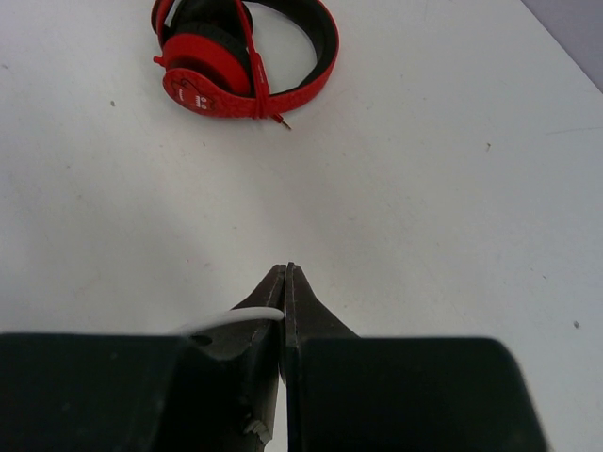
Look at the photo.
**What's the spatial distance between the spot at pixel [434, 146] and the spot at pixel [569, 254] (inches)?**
7.3 inches

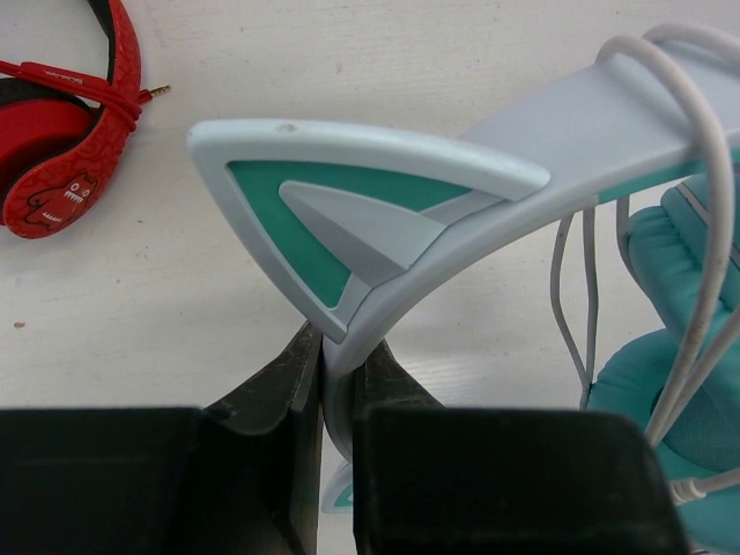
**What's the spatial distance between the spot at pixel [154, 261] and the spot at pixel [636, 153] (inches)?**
11.9 inches

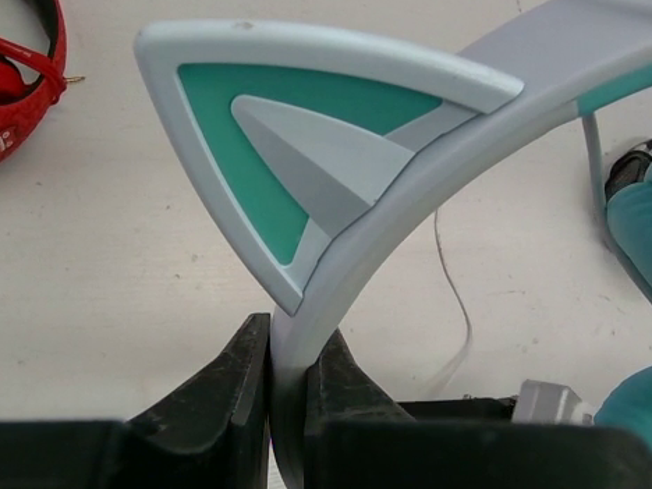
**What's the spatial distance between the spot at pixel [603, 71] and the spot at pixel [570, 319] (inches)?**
20.7 inches

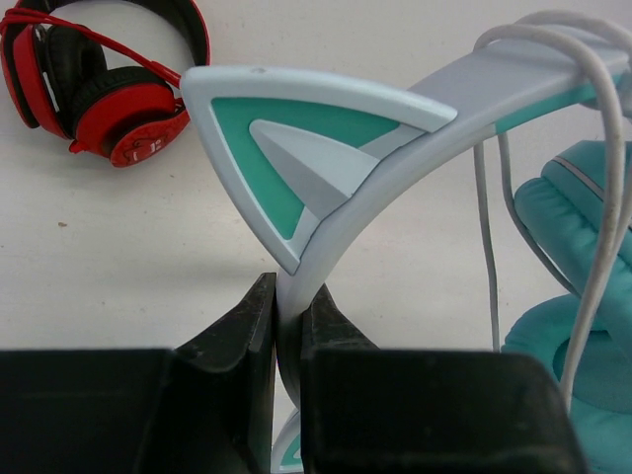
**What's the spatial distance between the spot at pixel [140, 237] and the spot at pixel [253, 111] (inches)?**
12.9 inches

